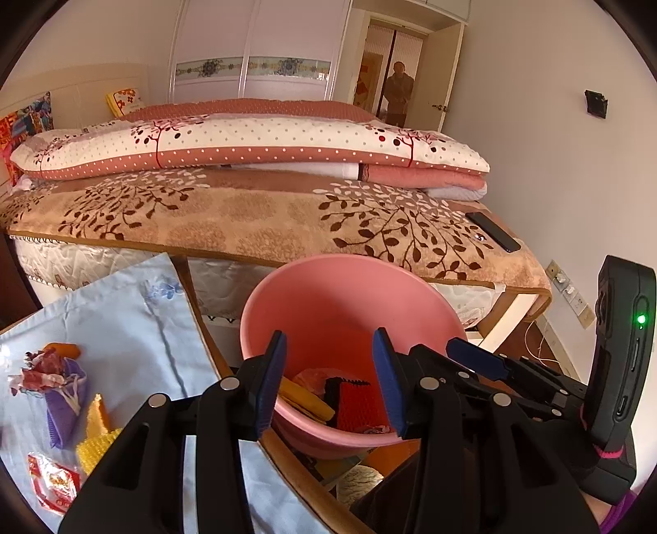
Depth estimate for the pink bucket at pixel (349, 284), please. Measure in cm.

About 32.9cm.

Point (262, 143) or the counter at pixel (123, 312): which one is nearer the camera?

The counter at pixel (123, 312).

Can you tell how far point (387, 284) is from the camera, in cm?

It's about 32.0cm away.

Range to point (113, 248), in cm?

I'd say 35.4cm.

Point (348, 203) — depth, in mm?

Depth: 467mm.

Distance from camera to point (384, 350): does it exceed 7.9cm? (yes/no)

yes

